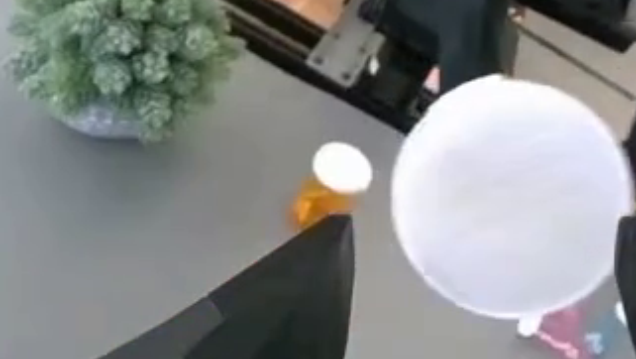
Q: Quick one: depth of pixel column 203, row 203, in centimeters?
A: 50.2
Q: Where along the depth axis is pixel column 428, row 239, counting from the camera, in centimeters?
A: 12.1
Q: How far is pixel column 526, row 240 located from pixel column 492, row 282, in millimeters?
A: 10
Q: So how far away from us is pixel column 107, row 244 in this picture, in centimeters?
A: 45.5
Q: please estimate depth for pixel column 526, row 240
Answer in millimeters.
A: 116
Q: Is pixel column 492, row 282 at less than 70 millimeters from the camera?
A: No
